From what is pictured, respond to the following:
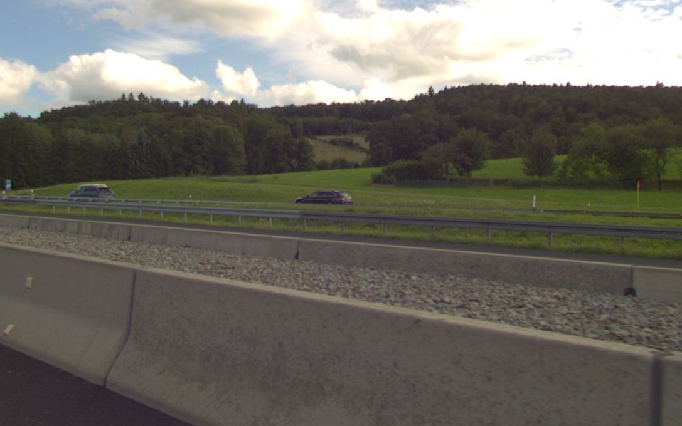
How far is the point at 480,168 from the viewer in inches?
3019

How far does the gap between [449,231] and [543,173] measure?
182 ft

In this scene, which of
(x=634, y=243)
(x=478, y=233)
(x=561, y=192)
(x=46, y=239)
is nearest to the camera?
(x=46, y=239)

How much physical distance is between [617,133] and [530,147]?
31.8 feet

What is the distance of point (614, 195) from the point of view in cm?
6477

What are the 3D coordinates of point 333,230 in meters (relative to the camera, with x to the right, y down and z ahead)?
(-0.29, 0.65, 24.40)

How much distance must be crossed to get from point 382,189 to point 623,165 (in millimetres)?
28354

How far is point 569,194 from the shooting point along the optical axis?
6642 cm

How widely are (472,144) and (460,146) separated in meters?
1.46

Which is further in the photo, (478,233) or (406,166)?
(406,166)

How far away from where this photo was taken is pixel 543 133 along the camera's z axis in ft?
248

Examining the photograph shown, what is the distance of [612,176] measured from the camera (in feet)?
238

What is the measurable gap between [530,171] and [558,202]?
52.3 feet

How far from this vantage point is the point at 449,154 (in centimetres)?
7970

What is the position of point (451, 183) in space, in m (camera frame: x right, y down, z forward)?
(13.16, -3.46, 74.69)

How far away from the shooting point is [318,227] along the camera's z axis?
28.4 metres

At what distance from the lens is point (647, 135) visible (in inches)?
2862

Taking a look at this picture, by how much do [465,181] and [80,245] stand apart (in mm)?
72945

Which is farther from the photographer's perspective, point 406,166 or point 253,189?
point 406,166

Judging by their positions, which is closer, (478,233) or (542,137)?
(478,233)

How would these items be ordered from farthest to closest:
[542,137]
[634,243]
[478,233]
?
[542,137] → [478,233] → [634,243]

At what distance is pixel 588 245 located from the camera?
57.0ft

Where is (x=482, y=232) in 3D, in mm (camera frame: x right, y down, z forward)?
(5248, 678, 23354)
